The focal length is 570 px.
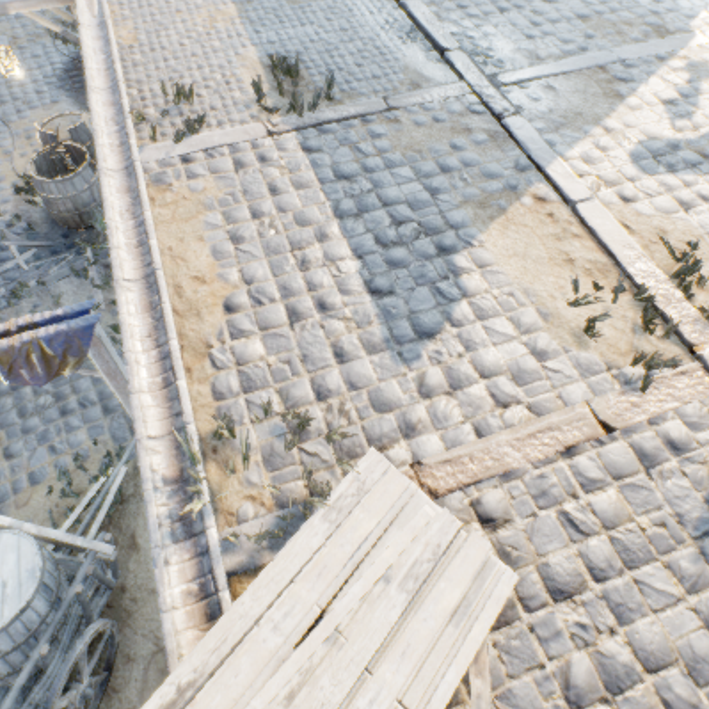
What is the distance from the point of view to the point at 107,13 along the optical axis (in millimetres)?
7038

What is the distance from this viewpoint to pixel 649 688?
11.6 ft

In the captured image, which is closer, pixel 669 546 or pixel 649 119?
pixel 669 546

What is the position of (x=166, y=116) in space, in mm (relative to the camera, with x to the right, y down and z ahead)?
(-2135, -2713, 6101)

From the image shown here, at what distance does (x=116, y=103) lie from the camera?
6.10 meters

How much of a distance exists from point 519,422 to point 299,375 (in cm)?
169

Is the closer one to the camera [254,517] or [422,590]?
[422,590]

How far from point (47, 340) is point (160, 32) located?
4628mm

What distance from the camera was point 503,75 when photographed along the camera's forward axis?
6.57 meters

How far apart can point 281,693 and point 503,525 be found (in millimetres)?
1668

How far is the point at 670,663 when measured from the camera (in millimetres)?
3596

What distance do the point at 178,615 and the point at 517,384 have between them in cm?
279

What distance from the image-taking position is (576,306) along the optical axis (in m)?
4.82

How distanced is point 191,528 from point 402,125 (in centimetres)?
457

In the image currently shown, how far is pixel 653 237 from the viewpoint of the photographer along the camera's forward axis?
17.3ft

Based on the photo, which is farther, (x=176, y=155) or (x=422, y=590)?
(x=176, y=155)

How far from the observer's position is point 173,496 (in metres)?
3.97

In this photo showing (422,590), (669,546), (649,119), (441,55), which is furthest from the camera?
(441,55)

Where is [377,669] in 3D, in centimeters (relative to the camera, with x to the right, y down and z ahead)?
(12, 170, 339)

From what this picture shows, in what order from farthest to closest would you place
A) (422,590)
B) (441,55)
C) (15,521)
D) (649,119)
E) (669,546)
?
(441,55)
(649,119)
(15,521)
(669,546)
(422,590)

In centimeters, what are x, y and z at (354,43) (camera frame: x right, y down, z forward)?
(0, -407, 694)

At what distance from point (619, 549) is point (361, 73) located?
5.65 meters

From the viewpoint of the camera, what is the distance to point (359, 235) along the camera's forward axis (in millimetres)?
5216
